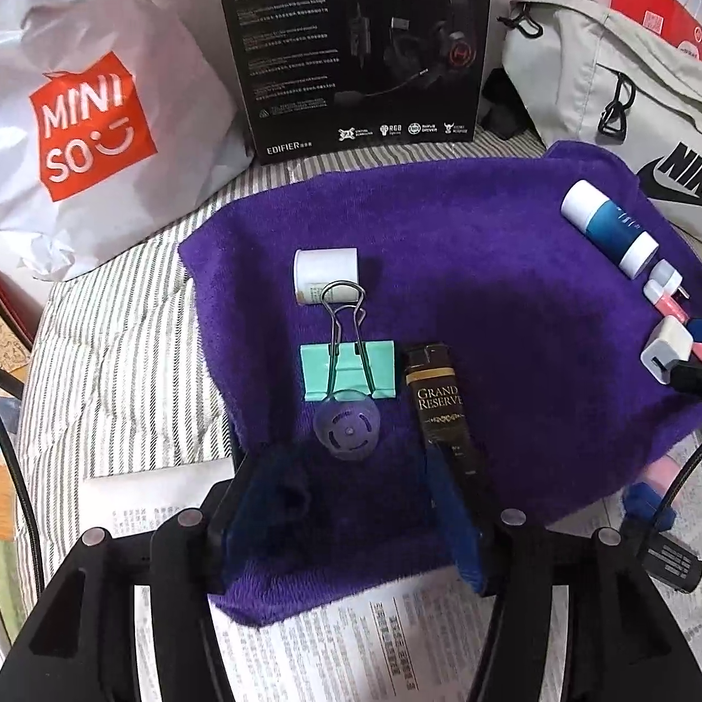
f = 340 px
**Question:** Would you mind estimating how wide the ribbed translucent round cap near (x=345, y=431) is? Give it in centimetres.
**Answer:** 3.0 cm

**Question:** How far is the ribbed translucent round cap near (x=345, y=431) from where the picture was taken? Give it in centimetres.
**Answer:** 15.1 cm

